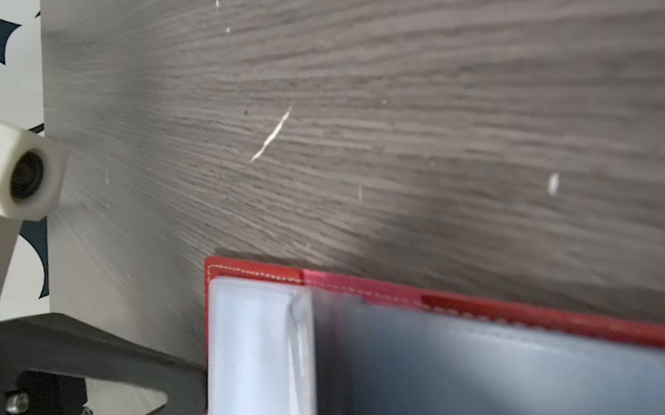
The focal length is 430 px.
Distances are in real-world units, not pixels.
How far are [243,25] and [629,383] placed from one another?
130 mm

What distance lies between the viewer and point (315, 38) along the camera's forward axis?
0.112 meters

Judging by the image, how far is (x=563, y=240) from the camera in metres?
0.067

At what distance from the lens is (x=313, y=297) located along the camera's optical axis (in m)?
0.110

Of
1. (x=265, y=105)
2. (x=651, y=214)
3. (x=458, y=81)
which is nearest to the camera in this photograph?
(x=651, y=214)

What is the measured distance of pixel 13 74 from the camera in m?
0.503

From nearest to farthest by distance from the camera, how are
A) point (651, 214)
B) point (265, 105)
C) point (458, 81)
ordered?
1. point (651, 214)
2. point (458, 81)
3. point (265, 105)

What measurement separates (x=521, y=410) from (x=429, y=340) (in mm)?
20

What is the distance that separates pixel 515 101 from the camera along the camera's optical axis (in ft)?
0.239

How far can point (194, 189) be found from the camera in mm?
171

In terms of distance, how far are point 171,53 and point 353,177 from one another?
0.401 ft

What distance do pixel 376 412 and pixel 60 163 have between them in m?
0.152

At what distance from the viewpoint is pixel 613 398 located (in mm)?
59

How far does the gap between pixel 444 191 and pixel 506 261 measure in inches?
0.68

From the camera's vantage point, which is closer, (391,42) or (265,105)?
(391,42)

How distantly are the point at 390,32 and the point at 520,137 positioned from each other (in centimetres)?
3.6

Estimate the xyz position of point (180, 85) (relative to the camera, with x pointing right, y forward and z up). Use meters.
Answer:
(-0.062, 0.179, 0.045)

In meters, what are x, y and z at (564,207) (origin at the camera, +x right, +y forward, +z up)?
(0.036, 0.067, 0.000)

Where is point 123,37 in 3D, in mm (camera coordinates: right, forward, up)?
(-112, 238, 84)

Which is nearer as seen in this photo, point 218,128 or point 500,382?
point 500,382

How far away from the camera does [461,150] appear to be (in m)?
0.080

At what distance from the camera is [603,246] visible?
63mm

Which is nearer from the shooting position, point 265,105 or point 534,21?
point 534,21
